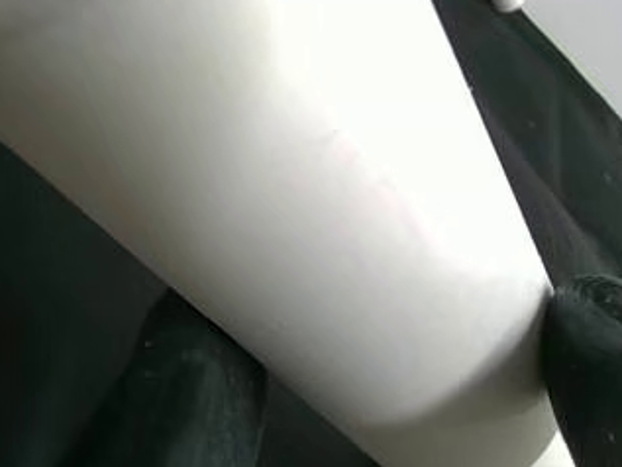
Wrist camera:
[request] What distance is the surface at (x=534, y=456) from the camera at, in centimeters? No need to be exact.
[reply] ~10 cm
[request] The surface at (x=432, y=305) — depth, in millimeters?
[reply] ~79 mm
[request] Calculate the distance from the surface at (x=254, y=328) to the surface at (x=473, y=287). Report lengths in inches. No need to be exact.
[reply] ~1 in
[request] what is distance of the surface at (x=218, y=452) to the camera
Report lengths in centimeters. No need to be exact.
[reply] ~7 cm
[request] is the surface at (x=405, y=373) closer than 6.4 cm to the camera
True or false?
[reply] false
